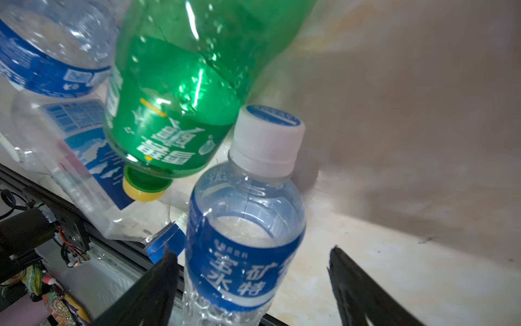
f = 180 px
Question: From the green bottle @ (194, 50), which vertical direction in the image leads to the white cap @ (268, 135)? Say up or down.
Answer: down

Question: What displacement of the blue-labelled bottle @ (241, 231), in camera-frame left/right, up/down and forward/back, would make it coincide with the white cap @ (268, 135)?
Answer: right: 11 mm, up: 37 mm, back: 3 mm

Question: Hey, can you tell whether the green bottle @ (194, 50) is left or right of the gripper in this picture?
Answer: left

